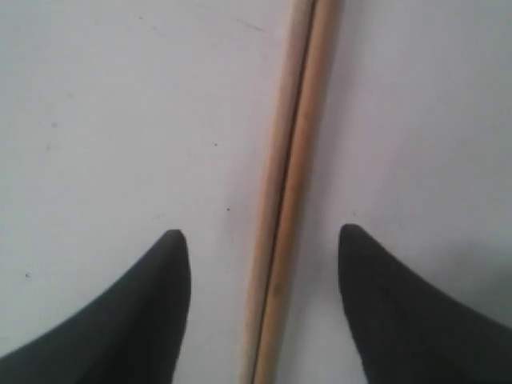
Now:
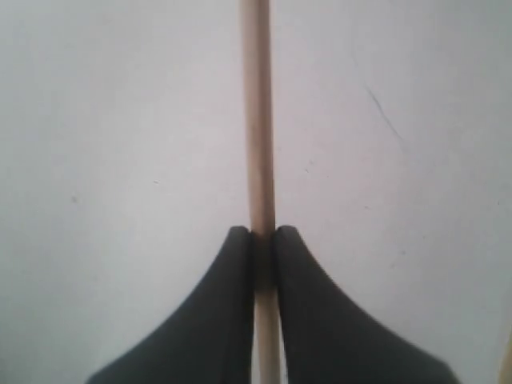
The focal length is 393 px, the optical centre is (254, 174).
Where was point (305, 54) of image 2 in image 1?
out of view
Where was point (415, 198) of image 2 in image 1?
[71, 36]
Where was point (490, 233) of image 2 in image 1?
[166, 60]
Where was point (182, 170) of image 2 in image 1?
out of view
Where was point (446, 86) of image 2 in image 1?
out of view
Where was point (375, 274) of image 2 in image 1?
[61, 153]
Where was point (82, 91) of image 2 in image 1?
out of view
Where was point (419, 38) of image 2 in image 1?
out of view
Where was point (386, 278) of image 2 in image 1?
[74, 154]
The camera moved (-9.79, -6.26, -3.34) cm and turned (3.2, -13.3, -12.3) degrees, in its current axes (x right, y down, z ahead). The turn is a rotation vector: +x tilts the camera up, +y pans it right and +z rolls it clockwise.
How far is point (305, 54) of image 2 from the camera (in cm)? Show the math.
Match in image 1: out of view, so can't triangulate
Depth by eye: about 19.6 cm
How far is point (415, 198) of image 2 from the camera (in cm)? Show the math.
Match in image 1: (71, 36)
Lens distortion: small
Without the rotation = (71, 36) rotated by (-3.2, 13.3, 12.3) degrees = (202, 45)
Shift in x = 202 - 415 = -213 px
Pixels from centre = 202 - 254 = -52 px
Depth = (focal length * move right - pixels from centre * move ahead) / shift = (393 * (-9.79) - (-52) * (-3.34)) / (-213) = (-3847.47 - 173.68) / (-213) = -4021.15 / (-213) = 18.9 cm
